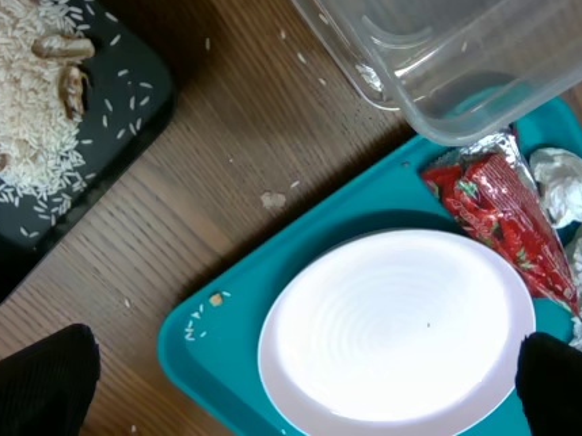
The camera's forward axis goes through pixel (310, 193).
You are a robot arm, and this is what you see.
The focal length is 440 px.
Query: Locate the red wrapper relative to the gripper fingertips. Express the answer as x, y, z in mm on the camera axes x right, y up, z backward.
Result: (99, 33, -151)
